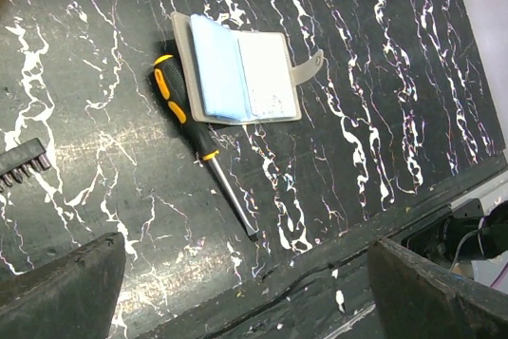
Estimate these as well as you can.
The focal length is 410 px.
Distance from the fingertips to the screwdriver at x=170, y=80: 26.0 cm.
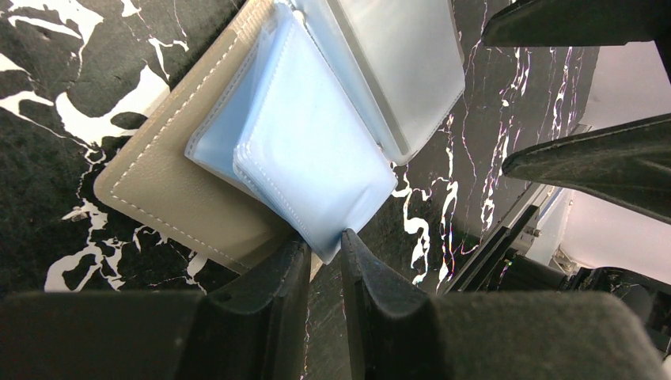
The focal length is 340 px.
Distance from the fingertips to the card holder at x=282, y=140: 5.8 cm.
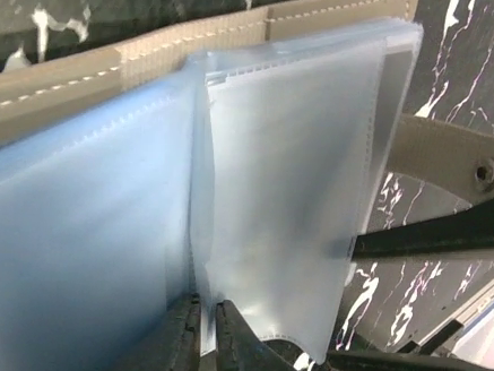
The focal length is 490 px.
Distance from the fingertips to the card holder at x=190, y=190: 4.3 cm.
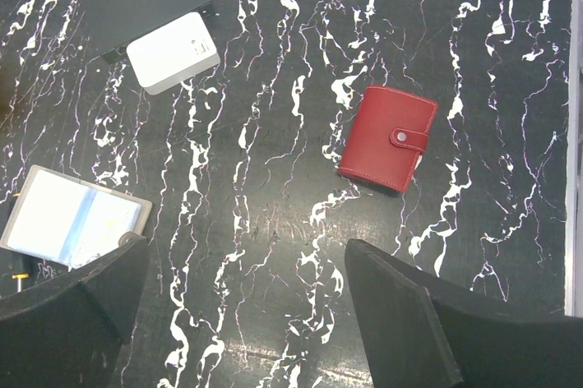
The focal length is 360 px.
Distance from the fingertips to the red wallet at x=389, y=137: 28.2 cm.
